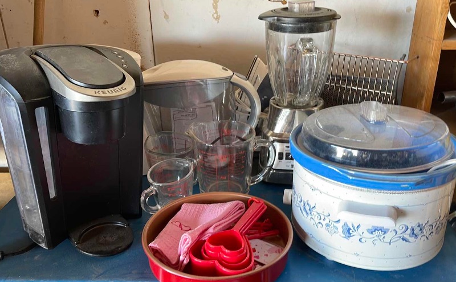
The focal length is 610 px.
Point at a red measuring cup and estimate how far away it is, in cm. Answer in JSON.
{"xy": [215, 264], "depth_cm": 81.9}
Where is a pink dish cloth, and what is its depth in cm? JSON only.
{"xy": [193, 230], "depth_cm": 86.0}
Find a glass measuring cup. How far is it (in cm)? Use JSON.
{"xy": [227, 155], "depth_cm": 99.9}
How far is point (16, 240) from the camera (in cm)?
93.5
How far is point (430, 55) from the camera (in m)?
1.042
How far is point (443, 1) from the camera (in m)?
1.003
